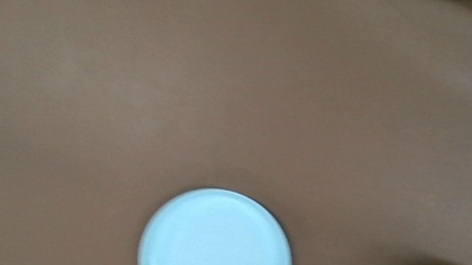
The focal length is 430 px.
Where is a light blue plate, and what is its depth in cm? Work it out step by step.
Position in the image: (215, 264)
Edges: (138, 262), (291, 262)
Apparent span = 291 - 138 = 153 px
Physical span: about 19.0 cm
Distance = focal length * physical span / apparent span = 430 * 19.0 / 153 = 53.4 cm
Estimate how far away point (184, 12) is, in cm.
52.6
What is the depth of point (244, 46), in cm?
52.3
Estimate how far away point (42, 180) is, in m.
0.555
